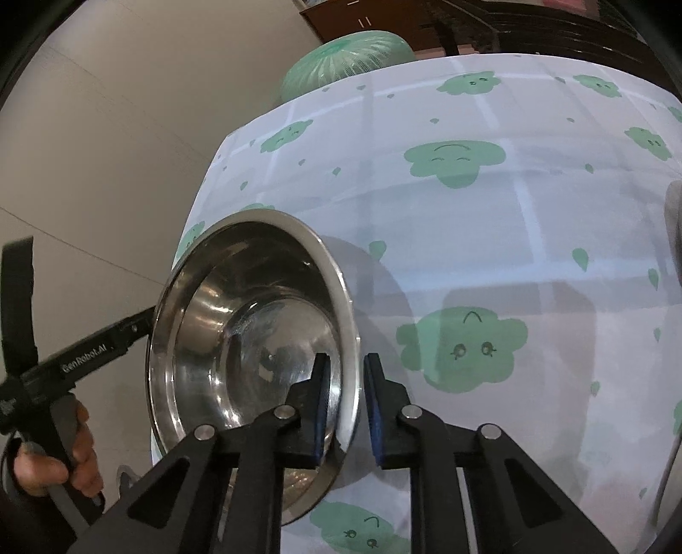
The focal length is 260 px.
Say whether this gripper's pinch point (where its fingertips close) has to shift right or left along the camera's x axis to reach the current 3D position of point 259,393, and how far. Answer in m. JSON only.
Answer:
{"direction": "left", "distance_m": 0.057}

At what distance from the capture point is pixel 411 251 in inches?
5.73

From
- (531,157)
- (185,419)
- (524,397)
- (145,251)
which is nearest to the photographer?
(524,397)

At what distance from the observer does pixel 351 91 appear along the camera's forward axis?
0.229m

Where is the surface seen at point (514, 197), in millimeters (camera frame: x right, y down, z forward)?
(102, -57, 124)

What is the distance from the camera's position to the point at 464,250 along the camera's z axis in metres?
0.132

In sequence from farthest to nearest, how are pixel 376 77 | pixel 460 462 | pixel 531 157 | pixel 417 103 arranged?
1. pixel 376 77
2. pixel 417 103
3. pixel 531 157
4. pixel 460 462

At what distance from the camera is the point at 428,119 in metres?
0.170

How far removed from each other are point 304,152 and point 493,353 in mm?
224

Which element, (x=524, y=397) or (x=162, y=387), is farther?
(x=162, y=387)

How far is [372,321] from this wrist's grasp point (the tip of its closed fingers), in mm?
30

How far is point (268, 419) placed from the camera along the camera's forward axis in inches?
2.85

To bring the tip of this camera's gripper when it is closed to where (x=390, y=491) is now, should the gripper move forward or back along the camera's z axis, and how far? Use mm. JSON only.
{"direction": "back", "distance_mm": 19}

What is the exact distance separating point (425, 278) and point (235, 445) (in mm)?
119

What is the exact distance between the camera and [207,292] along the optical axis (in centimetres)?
17.0

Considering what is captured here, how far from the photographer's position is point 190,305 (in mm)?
168

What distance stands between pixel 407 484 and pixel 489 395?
63mm

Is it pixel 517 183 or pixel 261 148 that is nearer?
pixel 517 183

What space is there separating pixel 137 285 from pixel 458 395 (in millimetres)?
597

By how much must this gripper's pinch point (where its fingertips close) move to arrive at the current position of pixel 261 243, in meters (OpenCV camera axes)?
(-0.049, -0.065, 0.018)

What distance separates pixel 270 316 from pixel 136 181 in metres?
0.561

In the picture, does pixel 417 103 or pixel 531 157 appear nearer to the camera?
pixel 531 157

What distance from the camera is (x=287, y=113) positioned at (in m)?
0.271

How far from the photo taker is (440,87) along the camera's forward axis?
177 millimetres

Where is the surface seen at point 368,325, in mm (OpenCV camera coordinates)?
(13, 18, 145)

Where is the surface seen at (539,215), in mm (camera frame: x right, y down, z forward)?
(112, -44, 115)

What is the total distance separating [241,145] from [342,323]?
0.323 m
